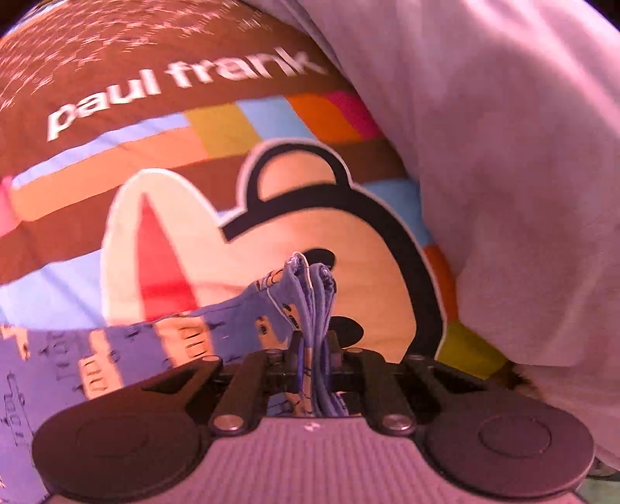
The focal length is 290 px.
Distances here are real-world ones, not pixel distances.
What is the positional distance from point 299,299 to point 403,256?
183mm

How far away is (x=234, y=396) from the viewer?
71mm

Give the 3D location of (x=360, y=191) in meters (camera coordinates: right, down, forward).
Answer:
(0.052, -0.084, 0.303)

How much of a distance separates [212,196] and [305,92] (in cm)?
19.6

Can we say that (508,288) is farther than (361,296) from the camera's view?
No

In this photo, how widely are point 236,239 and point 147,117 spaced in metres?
0.204

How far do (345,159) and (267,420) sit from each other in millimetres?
299

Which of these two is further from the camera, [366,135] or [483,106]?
[366,135]

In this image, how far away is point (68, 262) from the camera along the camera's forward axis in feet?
0.691

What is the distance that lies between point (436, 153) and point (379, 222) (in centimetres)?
10.3

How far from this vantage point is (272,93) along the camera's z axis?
0.319m

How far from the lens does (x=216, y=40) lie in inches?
13.13

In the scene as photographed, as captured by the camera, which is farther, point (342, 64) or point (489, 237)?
point (342, 64)

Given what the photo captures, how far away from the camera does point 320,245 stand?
277 millimetres

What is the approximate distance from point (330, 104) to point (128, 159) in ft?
0.846

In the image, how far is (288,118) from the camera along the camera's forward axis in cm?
31.1

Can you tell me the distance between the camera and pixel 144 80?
0.287m

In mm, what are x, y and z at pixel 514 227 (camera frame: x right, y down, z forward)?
(146, -30, 169)

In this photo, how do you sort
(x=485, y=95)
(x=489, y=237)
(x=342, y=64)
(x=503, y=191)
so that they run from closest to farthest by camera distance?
1. (x=485, y=95)
2. (x=503, y=191)
3. (x=489, y=237)
4. (x=342, y=64)

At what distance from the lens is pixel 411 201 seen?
1.027 ft

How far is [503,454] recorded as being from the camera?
0.042 meters

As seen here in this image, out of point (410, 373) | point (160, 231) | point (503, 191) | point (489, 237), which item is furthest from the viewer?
point (160, 231)

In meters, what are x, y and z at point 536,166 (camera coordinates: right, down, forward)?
(0.138, -0.064, 0.130)
